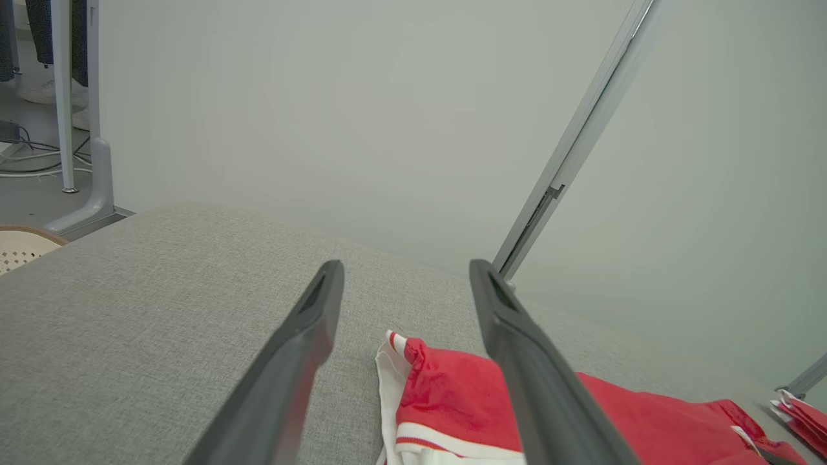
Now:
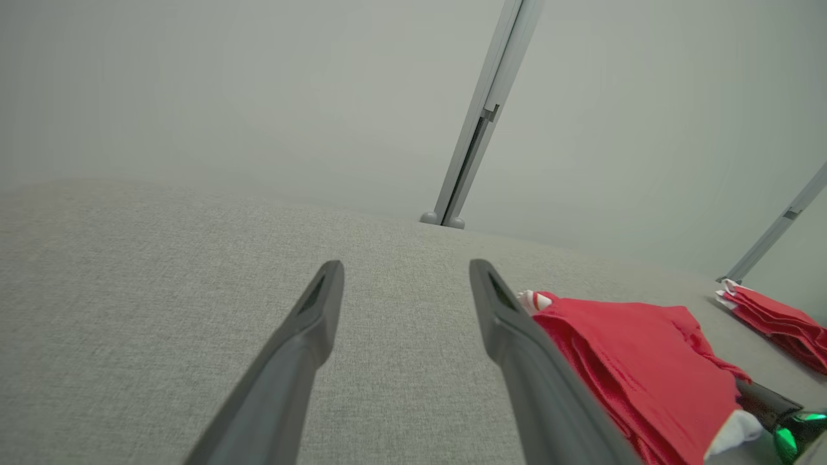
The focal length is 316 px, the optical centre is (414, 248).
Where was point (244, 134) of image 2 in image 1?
[336, 181]
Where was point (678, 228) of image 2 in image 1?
[738, 327]
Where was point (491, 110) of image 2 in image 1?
[556, 188]
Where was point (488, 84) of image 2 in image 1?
[556, 166]
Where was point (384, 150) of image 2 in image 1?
[452, 210]
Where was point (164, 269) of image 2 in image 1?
[293, 295]
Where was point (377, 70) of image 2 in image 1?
[459, 144]
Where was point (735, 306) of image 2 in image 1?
[790, 419]
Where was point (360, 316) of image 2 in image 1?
hidden
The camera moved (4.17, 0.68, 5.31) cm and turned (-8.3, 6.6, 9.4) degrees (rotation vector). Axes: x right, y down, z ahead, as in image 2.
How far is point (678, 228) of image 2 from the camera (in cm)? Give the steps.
In image 1: (738, 327)
Lens distortion: too large to triangulate
Depth by eye ≈ 85.7 cm
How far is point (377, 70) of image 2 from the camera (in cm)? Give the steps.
In image 1: (459, 144)
Lens distortion: small
Without the rotation = (459, 144) rotated by (8.3, -6.6, -9.4) degrees = (402, 88)
Parallax in x = 402 - 377 = 25 px
Pixels from centre = 402 - 414 = -12 px
Depth = (focal length · move right - pixels from centre · move ahead) / parallax = (316 · 4.17 - (-12) · 5.31) / 25 = (1317.72 - (-63.72)) / 25 = 1381.44 / 25 = 55.3 cm
